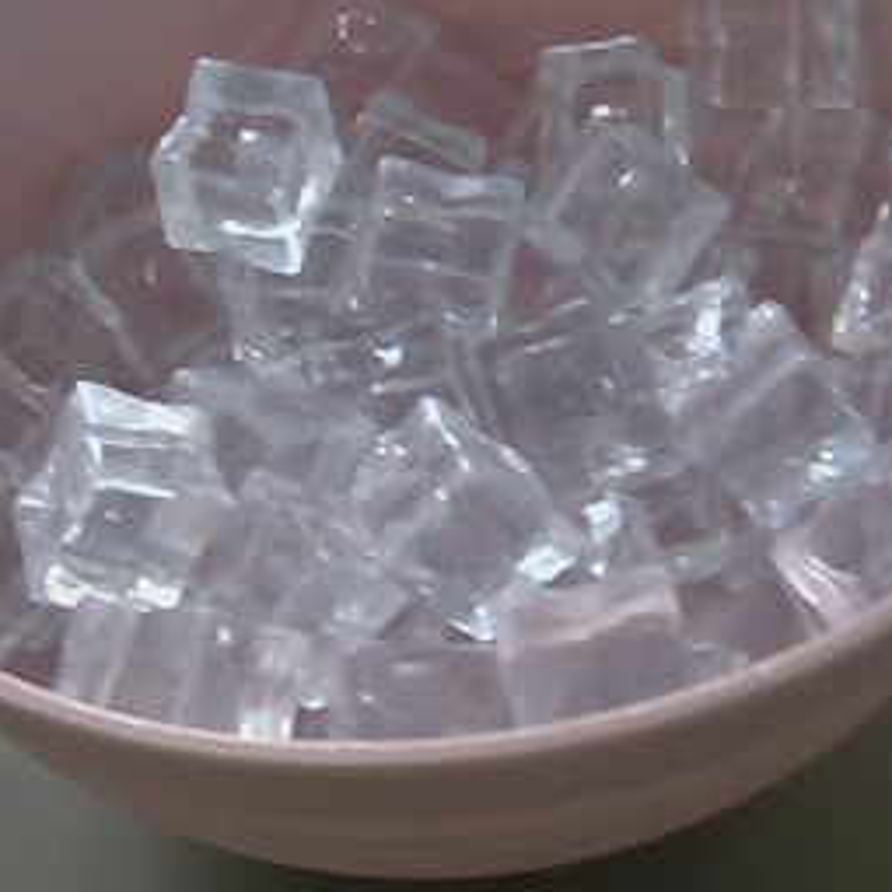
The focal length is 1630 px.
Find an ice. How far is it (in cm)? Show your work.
Pixel: (250, 152)
Edges: (162, 142), (329, 182)
Apparent size = sqrt((329 - 162)^2 + (182 - 142)^2) = 172 px
Physical size ≈ 2.8 cm
Distance = focal length * physical size / apparent size = 1630 * 2.8 / 172 = 26.5 cm
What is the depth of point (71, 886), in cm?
26.5
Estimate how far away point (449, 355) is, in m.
0.243
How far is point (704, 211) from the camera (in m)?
0.256
